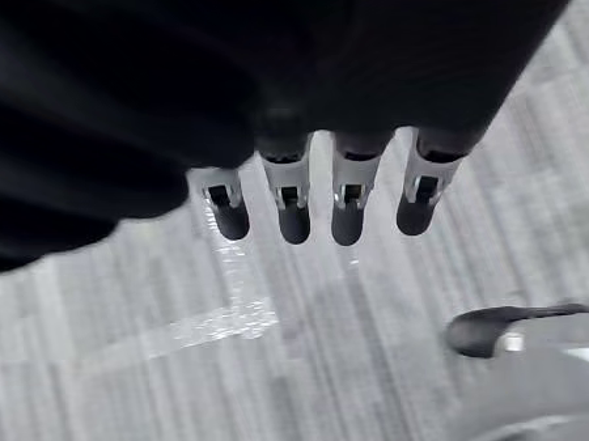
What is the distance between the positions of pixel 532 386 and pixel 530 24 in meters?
0.260

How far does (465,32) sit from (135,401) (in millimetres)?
989

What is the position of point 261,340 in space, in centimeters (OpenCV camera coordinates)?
(-6.1, 21.9, 72.9)

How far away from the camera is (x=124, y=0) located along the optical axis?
0.210 feet

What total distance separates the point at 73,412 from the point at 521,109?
1131mm

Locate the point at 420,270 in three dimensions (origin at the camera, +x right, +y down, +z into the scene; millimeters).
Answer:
(190, 75, 616)

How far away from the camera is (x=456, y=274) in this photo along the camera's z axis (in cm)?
59.6

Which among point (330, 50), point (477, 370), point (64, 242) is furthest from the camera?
point (477, 370)

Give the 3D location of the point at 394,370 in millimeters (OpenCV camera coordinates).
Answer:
(156, 234, 617)

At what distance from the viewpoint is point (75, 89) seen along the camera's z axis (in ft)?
0.229

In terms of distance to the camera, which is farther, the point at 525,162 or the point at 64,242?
the point at 525,162

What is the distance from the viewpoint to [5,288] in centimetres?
111.9

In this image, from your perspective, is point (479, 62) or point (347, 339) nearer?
point (479, 62)

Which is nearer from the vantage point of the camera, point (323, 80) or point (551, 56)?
point (323, 80)

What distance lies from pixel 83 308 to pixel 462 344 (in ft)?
2.759

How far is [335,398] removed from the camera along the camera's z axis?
656 mm

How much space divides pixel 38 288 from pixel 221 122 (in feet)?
3.875

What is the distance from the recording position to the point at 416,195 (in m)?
0.174

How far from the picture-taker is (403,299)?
621 millimetres

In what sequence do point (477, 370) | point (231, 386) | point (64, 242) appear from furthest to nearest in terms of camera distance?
point (231, 386)
point (477, 370)
point (64, 242)

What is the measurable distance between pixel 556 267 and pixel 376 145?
544 mm

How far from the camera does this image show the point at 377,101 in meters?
0.089

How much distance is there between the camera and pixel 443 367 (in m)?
0.587
